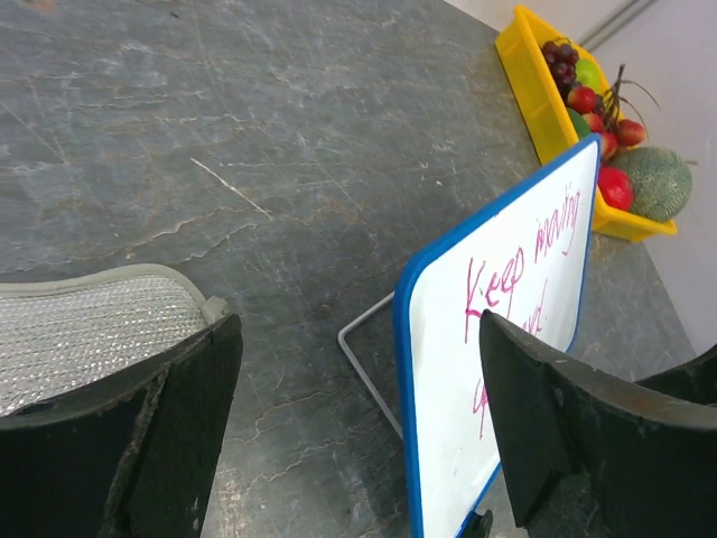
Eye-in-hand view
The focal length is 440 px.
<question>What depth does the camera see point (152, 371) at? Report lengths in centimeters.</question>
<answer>9.4</answer>
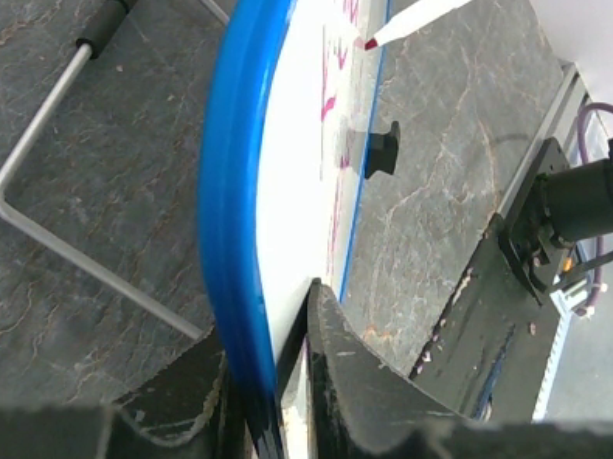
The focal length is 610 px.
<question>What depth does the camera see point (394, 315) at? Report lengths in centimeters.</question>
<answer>35.4</answer>
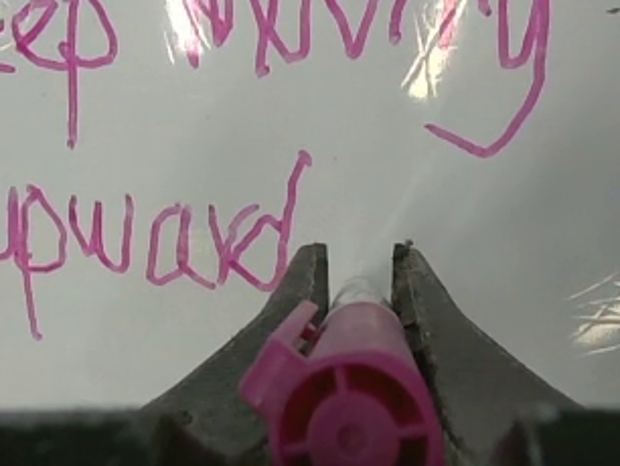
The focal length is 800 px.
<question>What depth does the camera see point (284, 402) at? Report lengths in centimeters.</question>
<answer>7.7</answer>
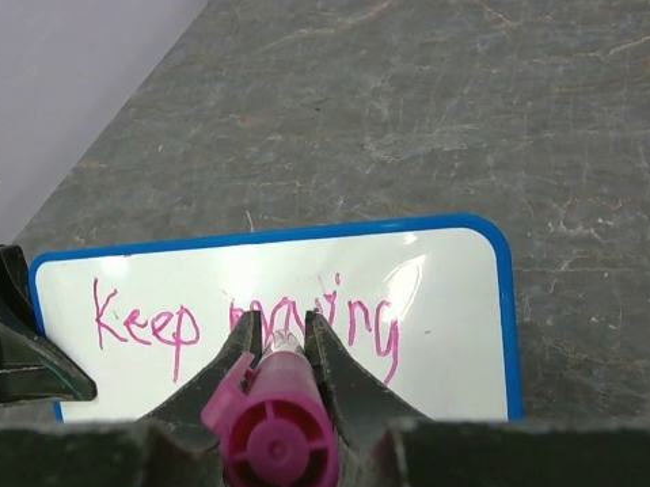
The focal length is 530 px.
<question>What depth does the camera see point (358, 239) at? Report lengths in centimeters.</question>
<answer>25.6</answer>
